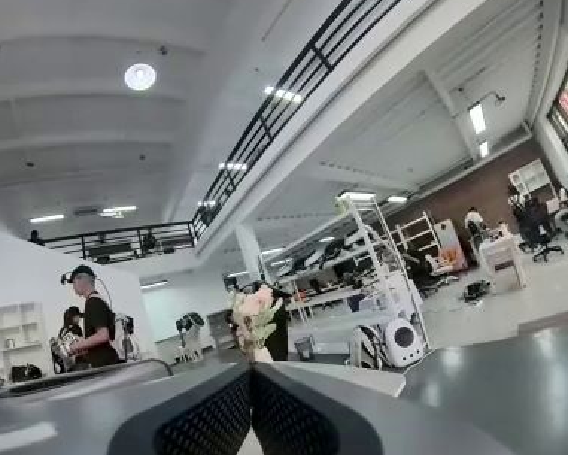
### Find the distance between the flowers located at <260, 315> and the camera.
~0.64 metres

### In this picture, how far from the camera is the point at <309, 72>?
~2.81 metres

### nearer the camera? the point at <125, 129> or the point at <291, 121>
the point at <291, 121>

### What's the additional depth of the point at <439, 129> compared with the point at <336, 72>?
~1.38 metres

